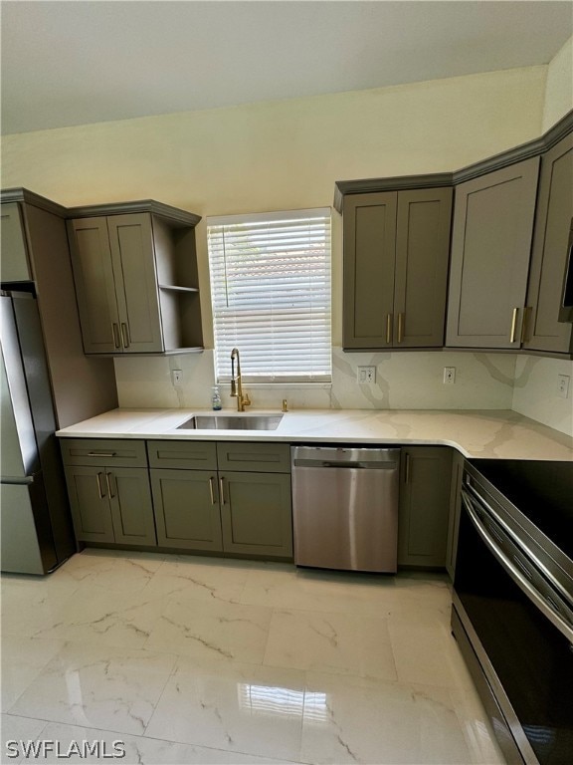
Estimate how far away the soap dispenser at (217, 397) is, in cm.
260.0
